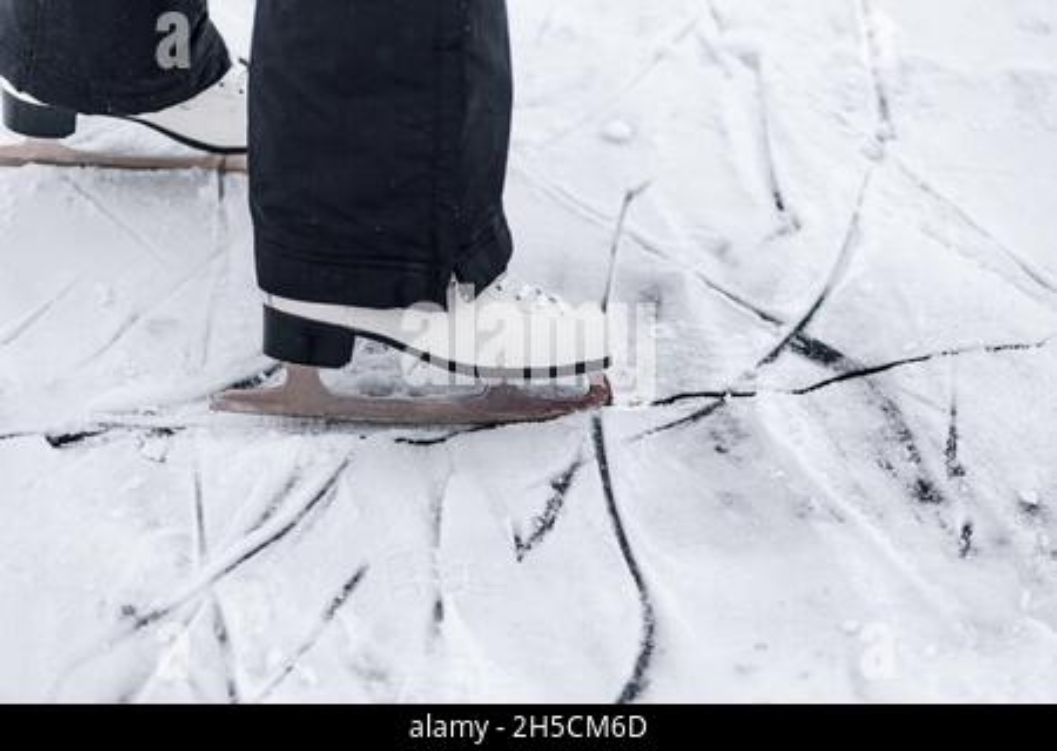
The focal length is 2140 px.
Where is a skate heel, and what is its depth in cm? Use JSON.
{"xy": [306, 341], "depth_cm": 154.0}
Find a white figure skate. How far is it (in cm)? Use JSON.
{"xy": [440, 341], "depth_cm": 155.9}
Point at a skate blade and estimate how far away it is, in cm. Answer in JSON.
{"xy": [405, 409], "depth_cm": 162.2}
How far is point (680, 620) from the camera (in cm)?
148.5
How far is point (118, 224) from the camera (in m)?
1.810
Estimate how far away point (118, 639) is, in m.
1.452
